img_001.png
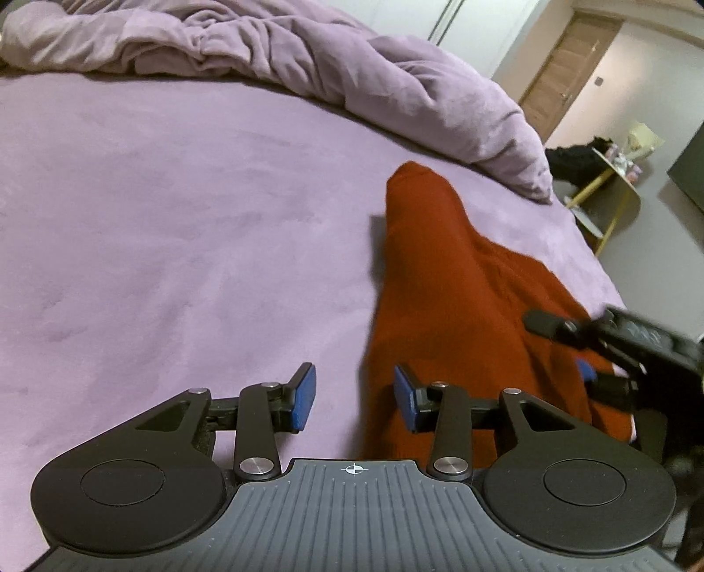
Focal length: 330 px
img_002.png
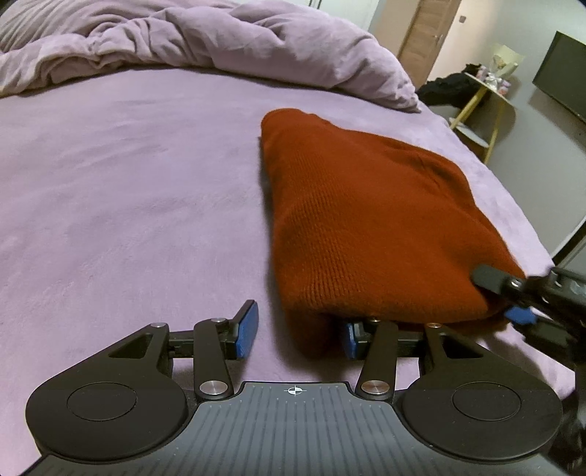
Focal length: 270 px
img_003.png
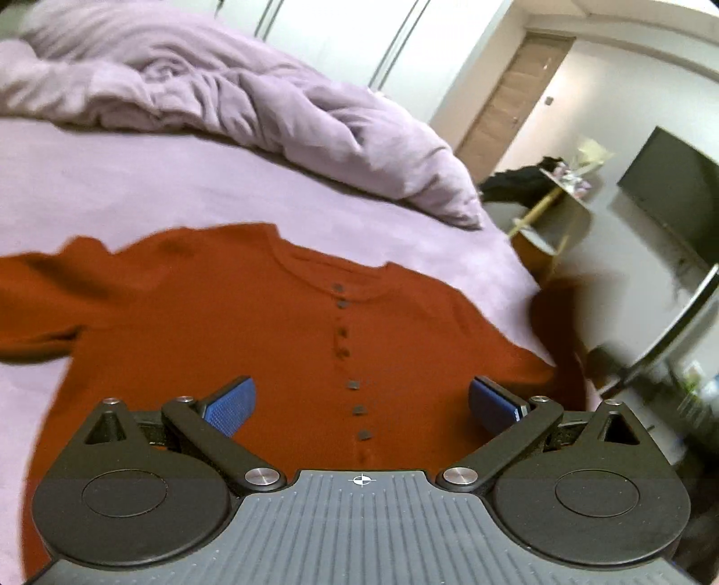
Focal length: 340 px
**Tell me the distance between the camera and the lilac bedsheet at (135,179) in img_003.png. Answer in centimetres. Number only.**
38.7

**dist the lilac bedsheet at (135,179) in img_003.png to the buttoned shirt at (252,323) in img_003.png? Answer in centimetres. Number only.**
31.3

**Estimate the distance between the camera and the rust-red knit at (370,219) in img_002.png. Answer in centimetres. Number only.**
15.0

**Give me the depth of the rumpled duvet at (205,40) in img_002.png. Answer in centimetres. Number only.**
40.7

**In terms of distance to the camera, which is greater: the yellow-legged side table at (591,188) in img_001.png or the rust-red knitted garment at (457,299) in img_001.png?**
yellow-legged side table

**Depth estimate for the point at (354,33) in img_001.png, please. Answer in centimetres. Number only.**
46.4

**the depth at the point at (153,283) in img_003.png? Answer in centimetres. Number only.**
27.2

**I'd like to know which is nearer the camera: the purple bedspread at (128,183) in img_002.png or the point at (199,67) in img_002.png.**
purple bedspread at (128,183) in img_002.png

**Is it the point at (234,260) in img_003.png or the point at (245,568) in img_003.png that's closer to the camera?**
point at (245,568) in img_003.png

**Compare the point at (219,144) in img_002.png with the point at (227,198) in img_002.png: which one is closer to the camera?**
point at (227,198) in img_002.png

